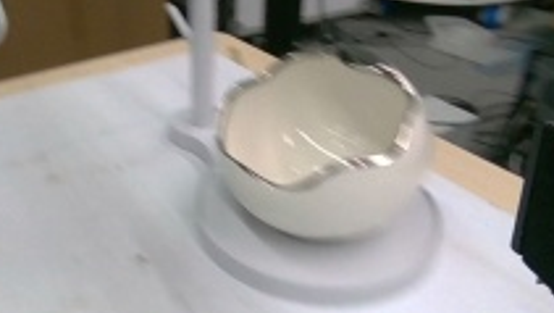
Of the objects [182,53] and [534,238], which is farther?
[182,53]

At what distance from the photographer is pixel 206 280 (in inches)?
14.27

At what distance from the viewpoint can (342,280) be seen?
35.4cm

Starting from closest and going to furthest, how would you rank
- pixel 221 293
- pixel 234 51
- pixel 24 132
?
pixel 221 293 < pixel 24 132 < pixel 234 51

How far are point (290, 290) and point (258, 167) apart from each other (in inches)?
3.61

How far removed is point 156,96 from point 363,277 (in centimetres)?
31.5

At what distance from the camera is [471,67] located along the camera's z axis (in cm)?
249.1

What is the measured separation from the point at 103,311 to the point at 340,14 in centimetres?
252.8

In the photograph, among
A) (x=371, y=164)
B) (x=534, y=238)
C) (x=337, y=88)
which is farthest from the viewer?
(x=337, y=88)

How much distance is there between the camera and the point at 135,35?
2117 millimetres

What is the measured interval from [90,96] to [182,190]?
0.201 metres

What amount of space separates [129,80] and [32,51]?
145.4cm

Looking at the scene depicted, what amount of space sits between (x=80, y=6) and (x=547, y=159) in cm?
202.8

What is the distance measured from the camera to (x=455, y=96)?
2266 millimetres

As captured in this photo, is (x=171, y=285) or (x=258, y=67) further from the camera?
(x=258, y=67)

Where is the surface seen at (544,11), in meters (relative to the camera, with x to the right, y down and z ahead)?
(1.334, -0.738, 3.097)

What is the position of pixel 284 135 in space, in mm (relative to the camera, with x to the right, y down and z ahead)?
(4, -16, 422)

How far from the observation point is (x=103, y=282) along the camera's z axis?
353 mm

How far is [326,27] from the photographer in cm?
281.5

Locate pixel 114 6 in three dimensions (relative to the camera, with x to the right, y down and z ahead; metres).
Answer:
(-0.594, -0.548, 2.000)

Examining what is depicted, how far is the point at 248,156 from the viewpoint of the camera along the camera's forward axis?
1.301ft

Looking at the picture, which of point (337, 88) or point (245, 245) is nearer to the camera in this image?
point (245, 245)

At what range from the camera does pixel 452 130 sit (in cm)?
201.4
